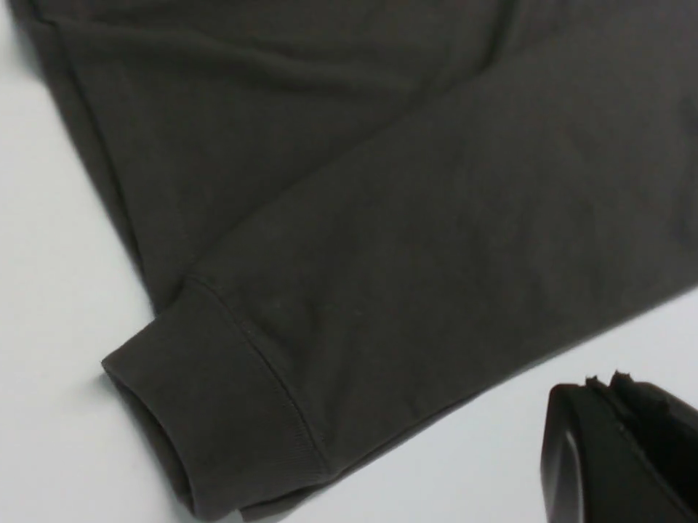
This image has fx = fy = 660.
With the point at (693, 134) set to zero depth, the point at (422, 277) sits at -3.5 in.
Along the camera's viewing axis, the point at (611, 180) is 15.0 in out.
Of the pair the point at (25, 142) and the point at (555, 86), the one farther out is the point at (555, 86).
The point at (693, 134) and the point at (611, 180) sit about 3.1 in from each other.
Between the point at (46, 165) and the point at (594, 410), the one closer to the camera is the point at (594, 410).
